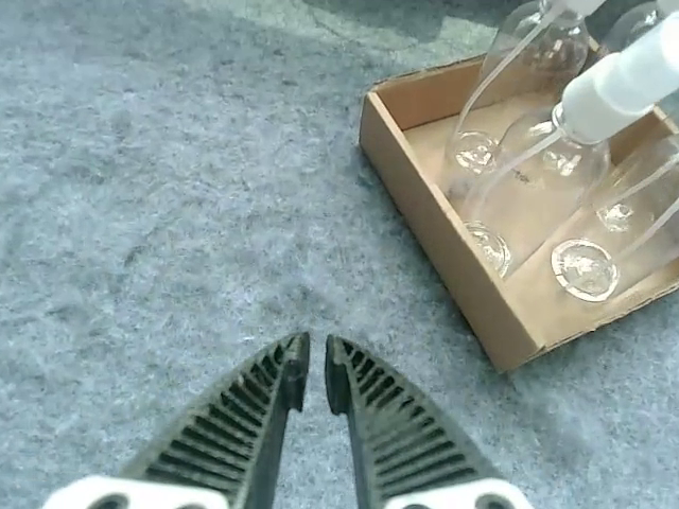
camera-to-spot at pixel (76, 229) distance ... 9.4 in.
the spot at pixel (474, 390) range from camera ... 8.8 in.
range to the spot at pixel (582, 173) ... 7.0 in.
measured depth of the spot at pixel (622, 53) ... 5.6 in.
3D dist the spot at pixel (593, 308) to the spot at pixel (622, 53) ... 5.8 in.
nearer item, the spot at pixel (302, 451) vs the spot at pixel (636, 97) ... The spot at pixel (636, 97).
the spot at pixel (593, 308) distance from lens ... 9.9 in.
range the spot at pixel (302, 451) to the spot at pixel (474, 390) ... 3.3 in.
